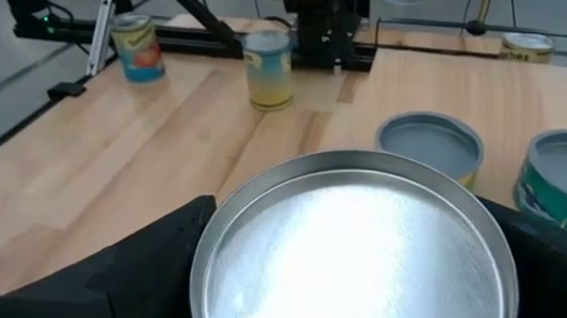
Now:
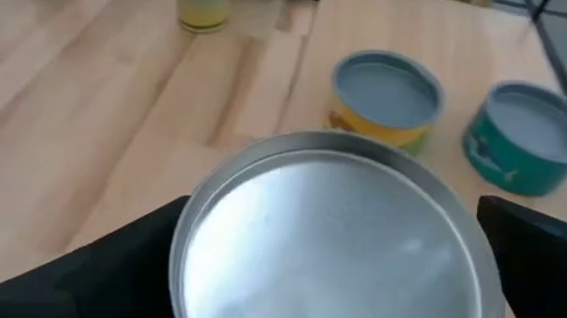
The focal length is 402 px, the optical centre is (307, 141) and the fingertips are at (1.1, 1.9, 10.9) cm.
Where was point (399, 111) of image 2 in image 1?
[440, 164]
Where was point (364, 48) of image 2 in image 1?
[410, 111]
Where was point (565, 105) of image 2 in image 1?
out of view
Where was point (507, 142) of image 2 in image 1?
[554, 189]
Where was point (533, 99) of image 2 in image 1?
out of view
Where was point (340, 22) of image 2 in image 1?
[388, 90]
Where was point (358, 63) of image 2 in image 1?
[400, 124]
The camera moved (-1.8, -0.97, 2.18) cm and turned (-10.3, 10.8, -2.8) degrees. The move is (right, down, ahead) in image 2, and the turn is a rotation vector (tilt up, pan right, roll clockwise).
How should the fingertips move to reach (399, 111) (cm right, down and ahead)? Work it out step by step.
Same point in image 1: (440, 164)
Lens distortion: small
With the camera's turn undone = (440, 164) rotated by (10.3, -10.8, 2.8) degrees = (361, 96)
Shift in x = 361 - 399 = -38 px
Pixels from centre = 361 - 307 = 54 px
Depth = (focal length * move right - pixels from centre * move ahead) / shift = (402 * (-1.8) - 54 * 2.18) / (-38) = (-723.6 - 117.72) / (-38) = -841.32 / (-38) = 22.1 cm
Right of the camera = (x - centre x) * depth / focal length = (399 - 307) * 22.1 / 402 = 5.1 cm
Down from the camera = (y - centre y) * depth / focal length = (111 - 141) * 22.1 / 402 = -1.6 cm
Offset = (right, down, depth) - fingertips = (5.1, -1.6, 22.1) - (1.1, 1.9, 10.9) = (4.0, -3.5, 11.2) cm
Between the fingers? no
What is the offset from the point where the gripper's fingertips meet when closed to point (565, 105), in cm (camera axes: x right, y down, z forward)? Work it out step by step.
Same point in image 1: out of view, so can't triangulate
Estimated depth: about 23.8 cm
Right of the camera = (x - centre x) * depth / focal length = (565 - 307) * 23.8 / 402 = 15.3 cm
Down from the camera = (y - centre y) * depth / focal length = (105 - 141) * 23.8 / 402 = -2.1 cm
Offset = (right, down, depth) - fingertips = (15.3, -2.1, 23.8) - (1.1, 1.9, 10.9) = (14.2, -4.0, 12.9) cm
Between the fingers? no
